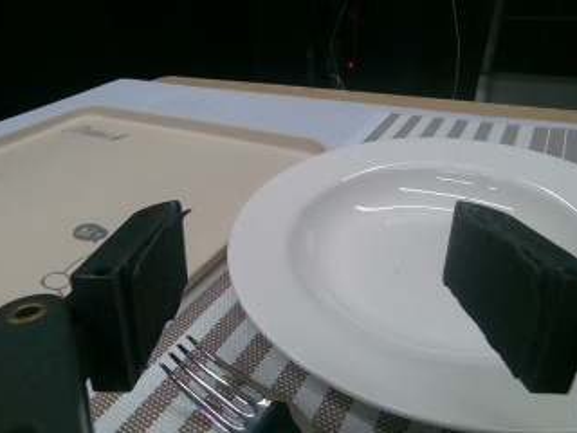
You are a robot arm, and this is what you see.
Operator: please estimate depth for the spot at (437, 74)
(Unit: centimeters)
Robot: 162.8 cm
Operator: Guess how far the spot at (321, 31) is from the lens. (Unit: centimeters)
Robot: 183.4 cm
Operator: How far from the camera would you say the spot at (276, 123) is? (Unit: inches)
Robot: 17.0 in
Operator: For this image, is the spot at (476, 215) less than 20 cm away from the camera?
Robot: Yes
